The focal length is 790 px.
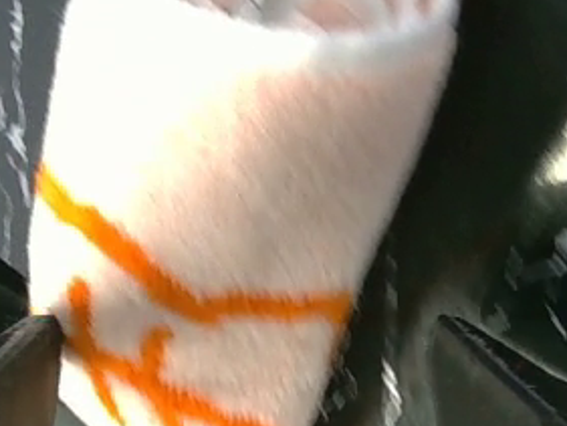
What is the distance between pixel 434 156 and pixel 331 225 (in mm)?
32

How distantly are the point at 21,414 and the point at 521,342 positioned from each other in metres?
0.093

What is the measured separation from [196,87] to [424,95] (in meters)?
0.041

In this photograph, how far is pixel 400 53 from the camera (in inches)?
5.12

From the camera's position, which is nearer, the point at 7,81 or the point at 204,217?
the point at 204,217

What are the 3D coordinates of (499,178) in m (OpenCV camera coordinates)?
(0.041, -0.006, 0.152)

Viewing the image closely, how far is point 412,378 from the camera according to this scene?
17.2 centimetres

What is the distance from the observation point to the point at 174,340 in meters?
0.149

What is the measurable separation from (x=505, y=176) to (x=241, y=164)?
5.3 cm

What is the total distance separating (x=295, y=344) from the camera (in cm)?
15.3

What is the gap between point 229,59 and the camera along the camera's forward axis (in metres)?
0.124

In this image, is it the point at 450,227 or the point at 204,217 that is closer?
the point at 204,217

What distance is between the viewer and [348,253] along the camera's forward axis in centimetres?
14.7

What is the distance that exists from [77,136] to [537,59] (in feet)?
0.274

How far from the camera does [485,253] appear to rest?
15.6 cm

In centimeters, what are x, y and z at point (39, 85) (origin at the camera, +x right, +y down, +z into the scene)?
(-7.6, -4.0, 24.4)

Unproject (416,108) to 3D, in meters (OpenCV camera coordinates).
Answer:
(0.023, -0.018, 0.139)

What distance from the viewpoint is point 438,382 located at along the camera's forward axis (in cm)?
14.5

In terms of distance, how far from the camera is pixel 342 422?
0.186 metres

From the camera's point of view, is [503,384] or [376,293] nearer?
[503,384]

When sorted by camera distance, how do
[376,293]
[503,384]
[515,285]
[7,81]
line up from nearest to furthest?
[503,384]
[515,285]
[376,293]
[7,81]

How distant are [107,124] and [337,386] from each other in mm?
87

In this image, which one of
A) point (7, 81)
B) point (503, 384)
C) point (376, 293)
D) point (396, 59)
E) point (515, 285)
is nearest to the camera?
point (503, 384)
